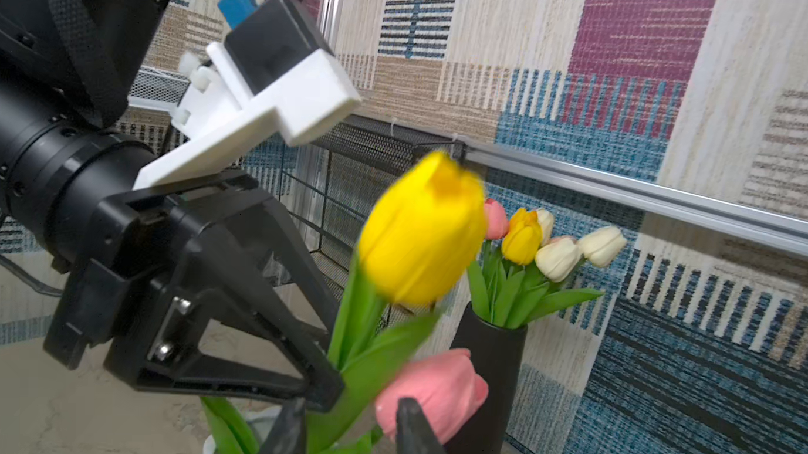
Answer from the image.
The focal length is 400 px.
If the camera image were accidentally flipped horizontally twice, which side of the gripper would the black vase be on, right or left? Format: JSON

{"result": "right"}

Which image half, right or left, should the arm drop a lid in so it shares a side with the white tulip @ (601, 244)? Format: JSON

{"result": "right"}

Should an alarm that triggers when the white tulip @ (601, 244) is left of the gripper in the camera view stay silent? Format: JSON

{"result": "yes"}

